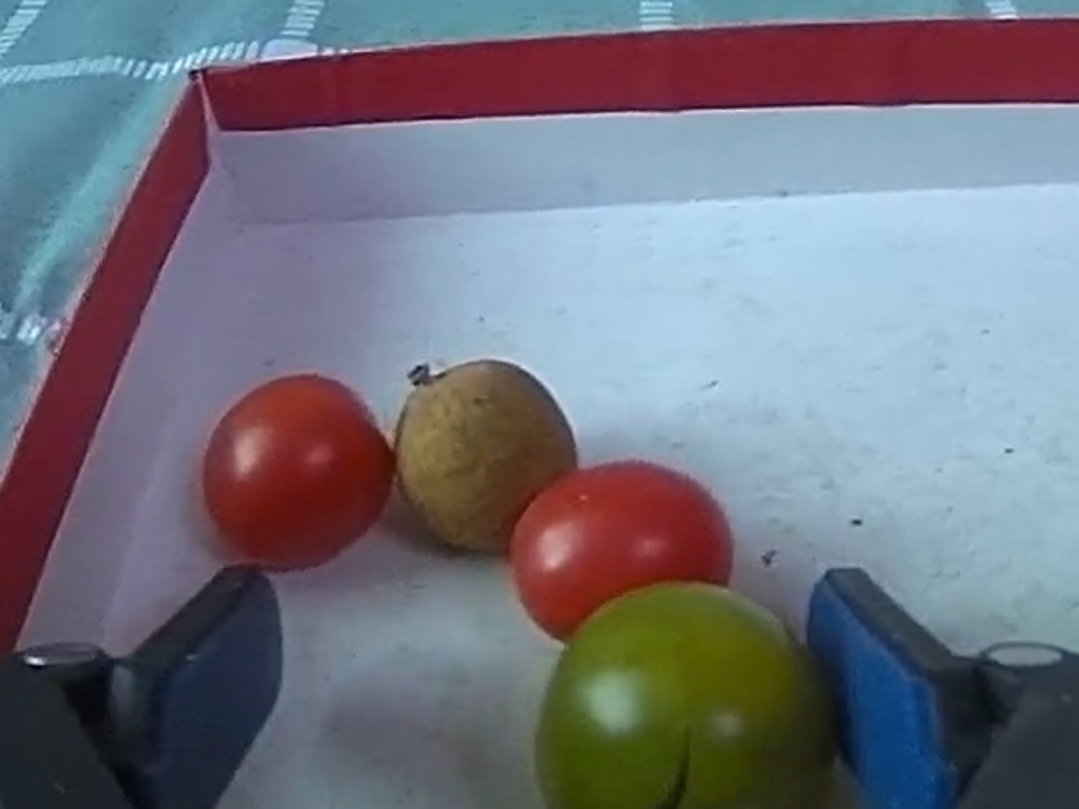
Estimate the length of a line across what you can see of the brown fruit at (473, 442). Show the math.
Real span: about 2.5 cm
Endpoints: (415, 511), (531, 374)
Apparent span = sqrt((531 - 415)^2 + (511 - 374)^2) = 180 px
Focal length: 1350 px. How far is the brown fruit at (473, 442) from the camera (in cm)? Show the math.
Depth = focal length * real span / apparent span = 1350 * 2.5 / 180 = 18.8 cm
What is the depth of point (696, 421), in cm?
21.2
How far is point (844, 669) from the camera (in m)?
0.131
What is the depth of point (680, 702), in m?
0.132
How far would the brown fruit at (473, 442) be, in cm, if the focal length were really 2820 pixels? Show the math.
Depth = focal length * real span / apparent span = 2820 * 2.5 / 180 = 39.2 cm
